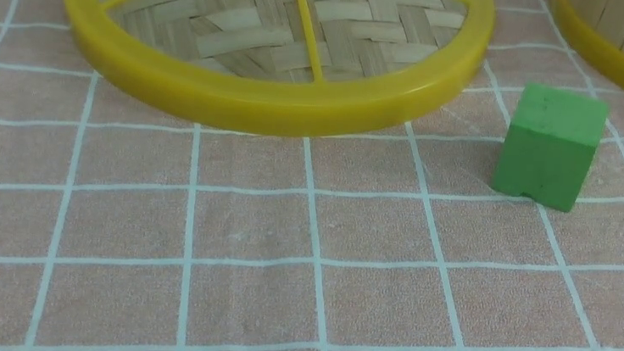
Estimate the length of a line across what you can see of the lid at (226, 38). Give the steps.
True span ≈ 19.9 cm
Opposite edges: (75, 38), (489, 38)
Span in pixels = 489 - 75 = 414 px
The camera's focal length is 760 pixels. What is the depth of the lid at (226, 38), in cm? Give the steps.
Depth = focal length × true span / span in pixels = 760 × 19.9 / 414 = 36.5 cm
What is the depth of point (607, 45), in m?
0.389
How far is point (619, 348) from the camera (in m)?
0.273
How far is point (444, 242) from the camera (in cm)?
30.1
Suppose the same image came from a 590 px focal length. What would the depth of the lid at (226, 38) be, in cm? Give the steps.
Depth = focal length × true span / span in pixels = 590 × 19.9 / 414 = 28.4 cm
